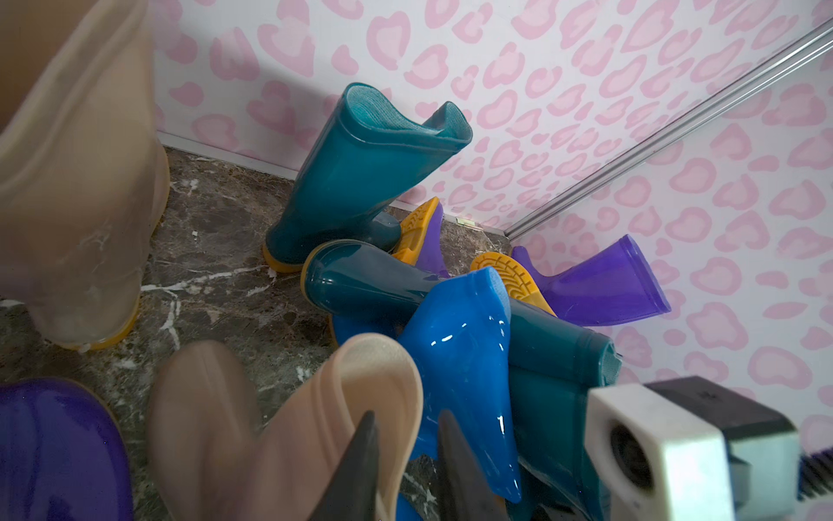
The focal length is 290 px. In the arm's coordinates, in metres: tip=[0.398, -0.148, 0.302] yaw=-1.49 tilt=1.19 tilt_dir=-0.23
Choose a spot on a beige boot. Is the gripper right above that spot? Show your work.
Beige boot: at (82, 154)
Spot straight below the gripper: (223, 462)
Offset right in the picture ≈ -0.123 m
Offset up in the picture ≈ 0.086 m
Picture right, in the arm's axes = (cos(yaw), sin(yaw)) = (cos(-1.49), sin(-1.49)) = (0.081, -0.997)
Picture up, in the arm's axes = (-sin(yaw), cos(yaw)) = (0.997, 0.081)
Move = offset right * picture right + offset up * picture up = -0.123 * (0.081, -0.997) + 0.086 * (0.997, 0.081) = (0.076, 0.130) m
New position = tip + move = (0.398, -0.148) + (0.076, 0.130) = (0.474, -0.018) m
Length of the move = sqrt(0.076^2 + 0.130^2) = 0.151 m
Lined up (within 0.02 m)? 0.151 >= 0.02, so no
